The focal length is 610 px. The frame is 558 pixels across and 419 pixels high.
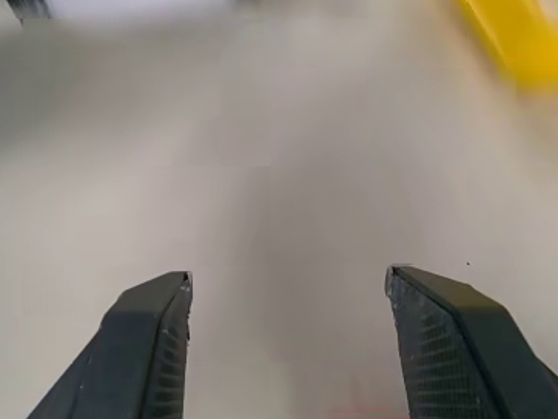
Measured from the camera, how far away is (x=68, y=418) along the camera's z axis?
62 millimetres

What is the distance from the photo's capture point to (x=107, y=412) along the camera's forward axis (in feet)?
0.21

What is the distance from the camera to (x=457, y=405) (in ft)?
0.24

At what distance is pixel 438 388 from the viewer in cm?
7.9

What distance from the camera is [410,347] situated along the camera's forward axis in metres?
0.09

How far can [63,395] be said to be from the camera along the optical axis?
6.5 centimetres

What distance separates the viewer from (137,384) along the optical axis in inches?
2.58
